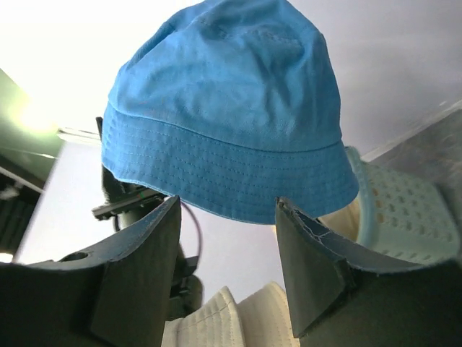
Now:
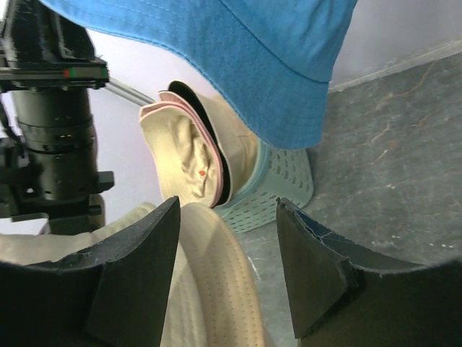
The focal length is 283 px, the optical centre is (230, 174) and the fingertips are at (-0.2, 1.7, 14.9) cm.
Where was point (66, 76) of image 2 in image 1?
[139, 198]
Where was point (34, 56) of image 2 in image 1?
[117, 192]
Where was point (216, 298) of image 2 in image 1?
out of view
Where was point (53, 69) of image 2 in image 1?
[130, 197]
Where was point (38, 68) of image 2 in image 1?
[121, 199]
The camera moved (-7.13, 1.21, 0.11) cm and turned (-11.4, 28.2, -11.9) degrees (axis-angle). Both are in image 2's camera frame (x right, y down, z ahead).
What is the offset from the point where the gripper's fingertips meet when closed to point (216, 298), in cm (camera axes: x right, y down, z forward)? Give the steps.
In image 1: out of view, so can't triangulate
Depth: about 17.8 cm
Right of the camera = (x - centre x) * depth / focal length = (216 - 230) * 17.8 / 283 = -0.9 cm
Down from the camera = (y - centre y) * depth / focal length = (298 - 174) * 17.8 / 283 = 7.8 cm
Offset = (right, down, depth) - fingertips = (-0.9, 7.8, 17.8) - (-0.2, 1.7, 14.9) = (-0.7, 6.1, 2.9) cm
Between the fingers? no
